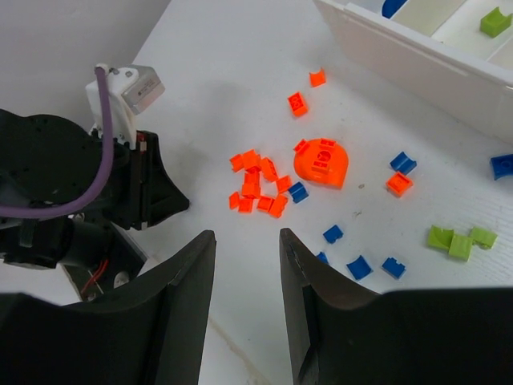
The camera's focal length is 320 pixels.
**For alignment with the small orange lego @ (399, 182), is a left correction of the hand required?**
Nope.

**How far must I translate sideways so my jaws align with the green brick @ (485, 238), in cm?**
That's 17.4 centimeters to the right.

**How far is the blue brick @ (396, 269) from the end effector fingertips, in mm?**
164 millimeters away.

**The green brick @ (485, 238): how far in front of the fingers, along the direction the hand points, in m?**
Roughly 0.042 meters.

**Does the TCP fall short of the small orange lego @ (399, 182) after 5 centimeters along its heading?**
Yep.

